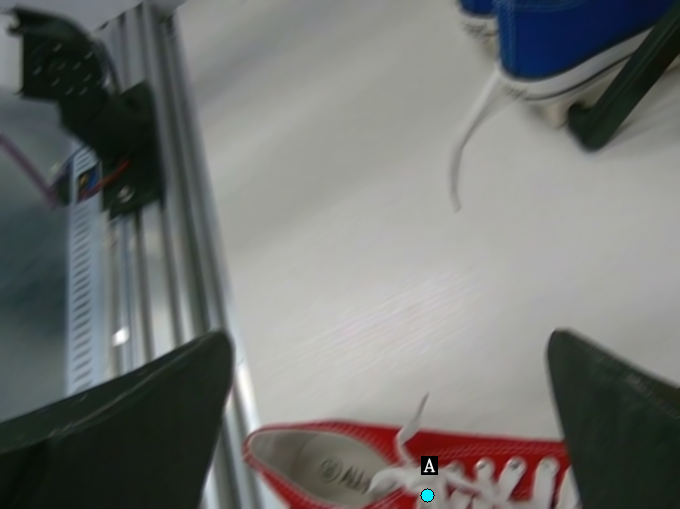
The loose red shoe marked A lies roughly 14 cm from the fingertips.
